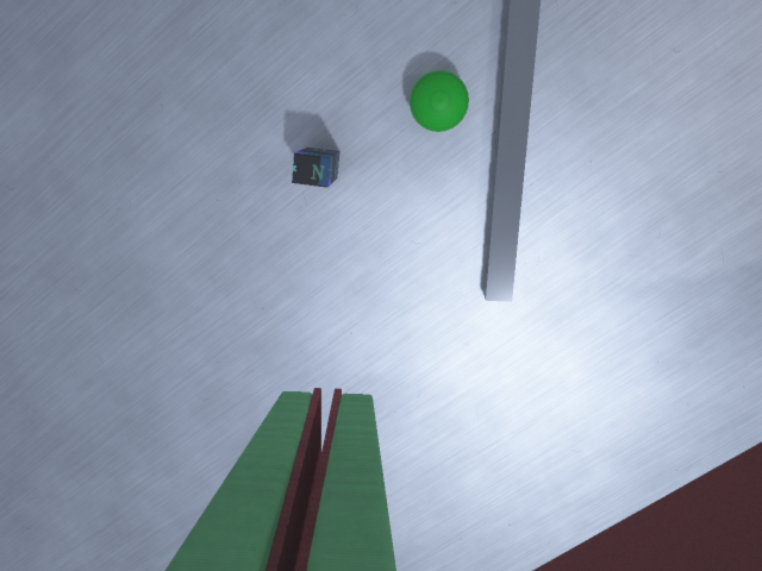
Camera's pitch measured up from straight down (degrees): 17
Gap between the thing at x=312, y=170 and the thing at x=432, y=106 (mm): 58
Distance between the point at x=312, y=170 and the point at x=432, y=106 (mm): 88
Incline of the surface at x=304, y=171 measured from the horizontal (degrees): 0
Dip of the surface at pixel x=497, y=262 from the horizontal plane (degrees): 0
